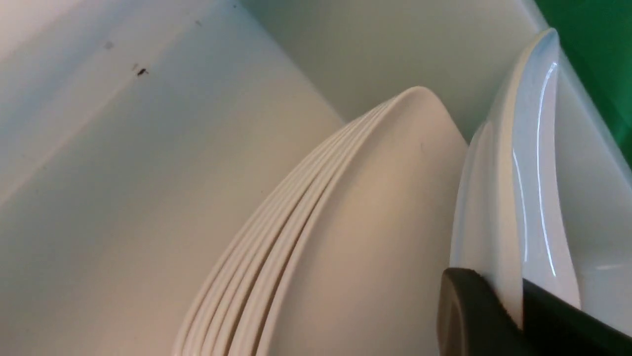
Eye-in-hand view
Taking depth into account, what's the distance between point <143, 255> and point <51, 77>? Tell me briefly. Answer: approx 93mm
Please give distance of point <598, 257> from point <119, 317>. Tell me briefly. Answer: The distance is about 342mm.
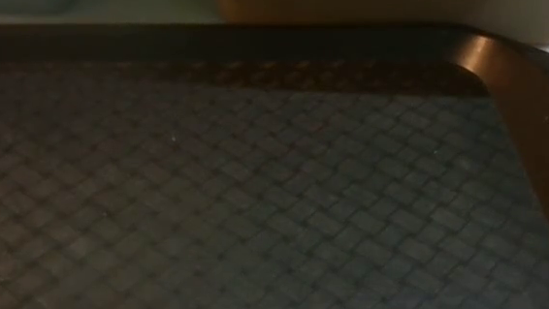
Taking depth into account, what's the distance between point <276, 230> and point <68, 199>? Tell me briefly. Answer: approx 72mm
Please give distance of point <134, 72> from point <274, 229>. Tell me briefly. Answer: The distance is about 108mm.
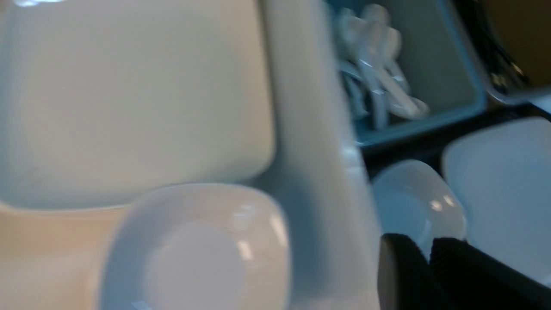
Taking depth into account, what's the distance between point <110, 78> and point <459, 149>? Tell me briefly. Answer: approx 436mm
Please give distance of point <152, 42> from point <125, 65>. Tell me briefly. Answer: The distance is about 34mm.
